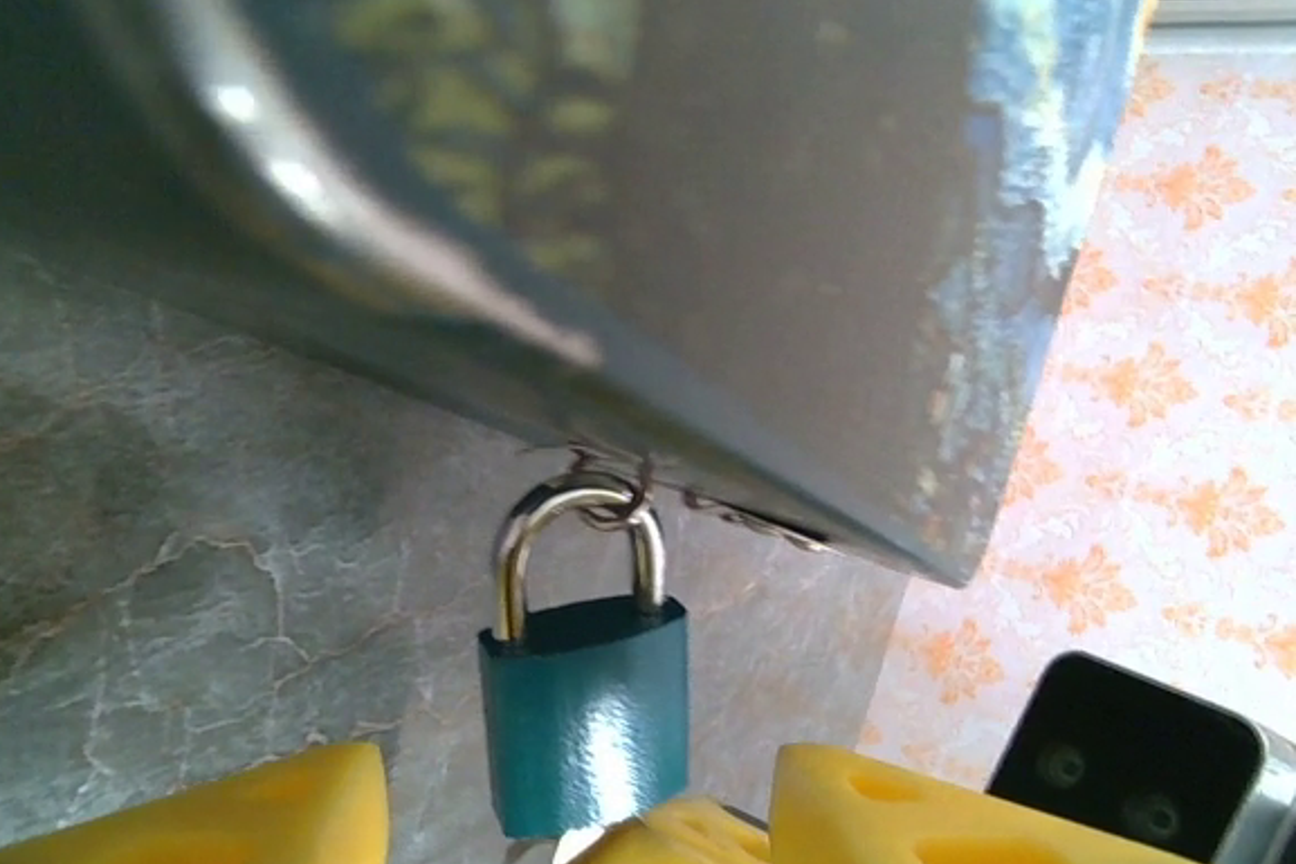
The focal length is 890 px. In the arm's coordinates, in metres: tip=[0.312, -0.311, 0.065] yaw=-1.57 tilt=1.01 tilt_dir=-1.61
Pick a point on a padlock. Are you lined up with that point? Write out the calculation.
Padlock: at (582, 717)
Going straight down, the gripper lands at: (525, 761)
Error right in the image ≈ 0.007 m
Error up in the image ≈ 0.003 m
Image right, in the arm's axes = (cos(yaw), sin(yaw)) = (cos(-1.57), sin(-1.57)) = (0.001, -1.000)
Image up, in the arm's axes = (-sin(yaw), cos(yaw)) = (1.000, 0.001)
Move = error right · image right + error up · image up = 0.007 · (0.001, -1.000) + 0.003 · (1.000, 0.001) = (0.003, -0.007) m
Target = tip + move = (0.312, -0.311) + (0.003, -0.007) = (0.315, -0.318) m
Distance to move = √(0.003² + (-0.007)²) = 0.008 m
Lined up (within 0.02 m)? 0.008 < 0.02, so yes
